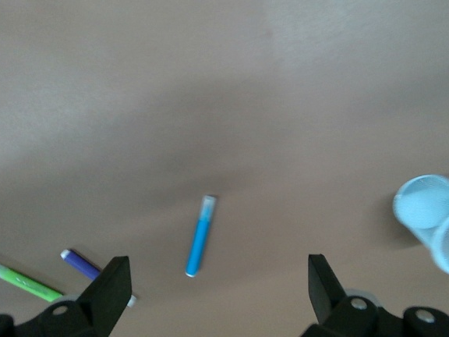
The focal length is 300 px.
the blue marker at (209, 200) ahead of fingertips along the tool axis	25.6 centimetres
the blue cup at (446, 218) distance (gripper tips)	28.2 centimetres
lateral correction for the blue marker at (209, 200)	left
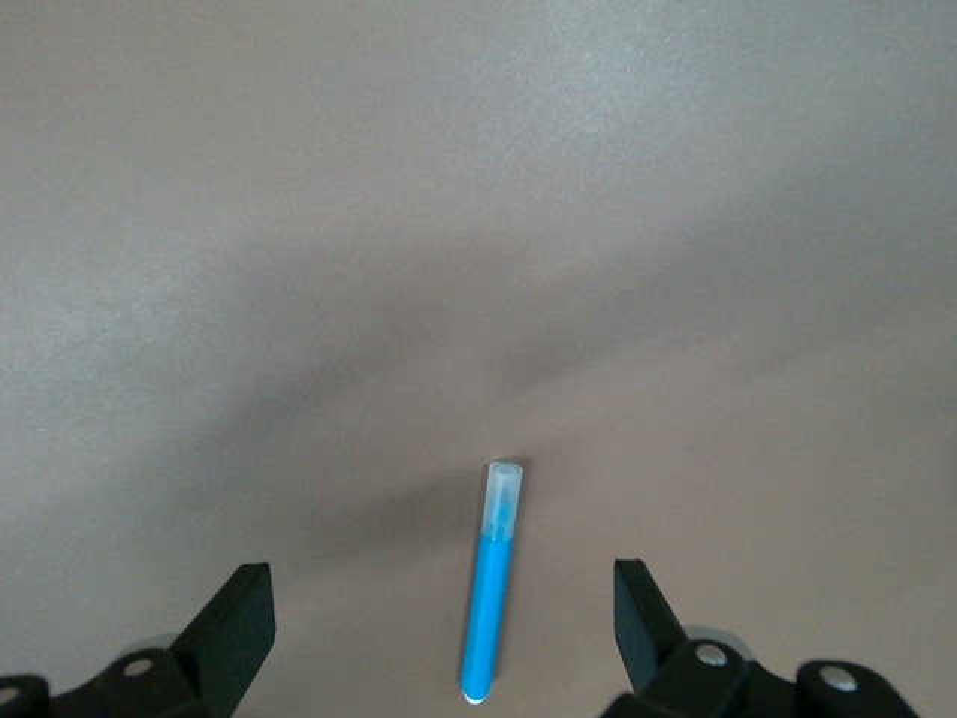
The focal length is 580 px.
the blue marker at (503, 486) ahead of fingertips along the tool axis	10.2 centimetres
lateral correction for the blue marker at (503, 486)	right
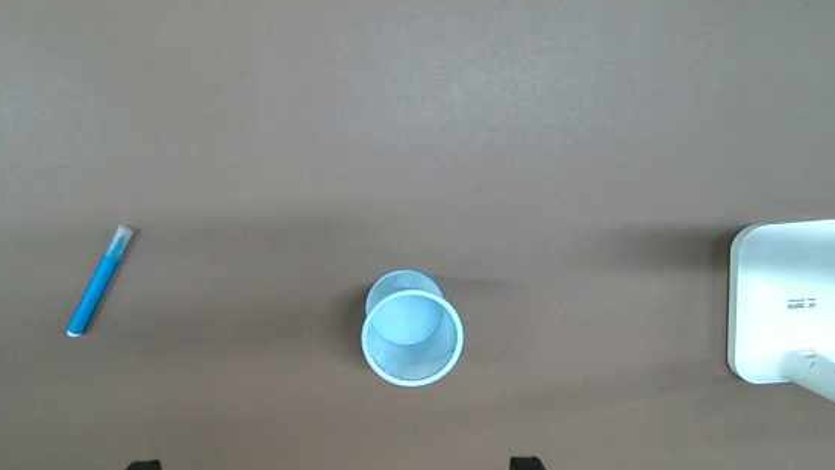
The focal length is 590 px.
the blue cup at (411, 328) ahead of fingertips along the tool axis	44.2 centimetres
lateral correction for the blue cup at (411, 328)	right
